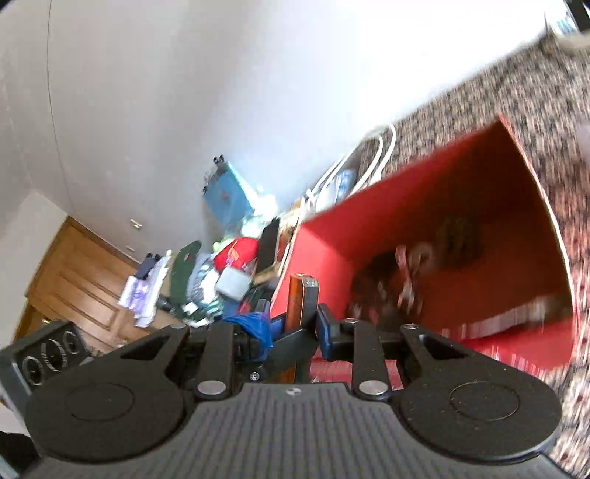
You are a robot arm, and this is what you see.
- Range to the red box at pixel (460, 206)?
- 26.6 centimeters
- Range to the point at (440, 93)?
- 49.0 centimeters
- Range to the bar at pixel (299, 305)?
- 13.2 centimeters
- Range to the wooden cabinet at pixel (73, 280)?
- 191.1 centimeters
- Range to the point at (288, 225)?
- 72.4 centimeters
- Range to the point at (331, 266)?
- 39.4 centimeters
